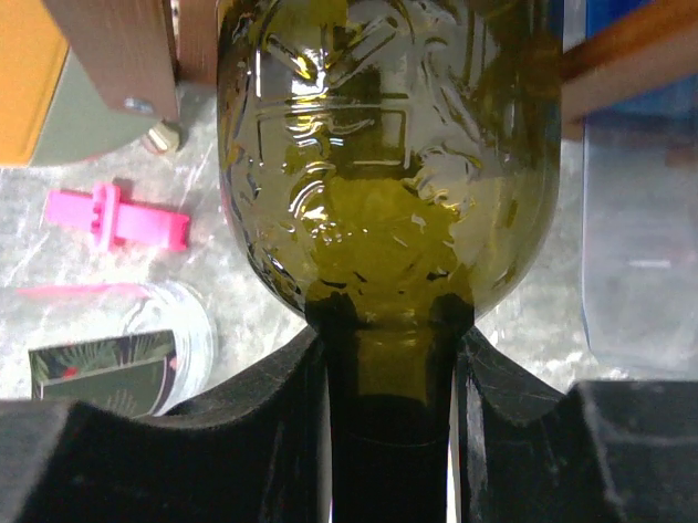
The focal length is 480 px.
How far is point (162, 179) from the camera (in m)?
0.354
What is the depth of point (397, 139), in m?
0.092
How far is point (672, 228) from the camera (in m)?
0.153
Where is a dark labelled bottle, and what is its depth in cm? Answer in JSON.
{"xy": [389, 137], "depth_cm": 9.1}
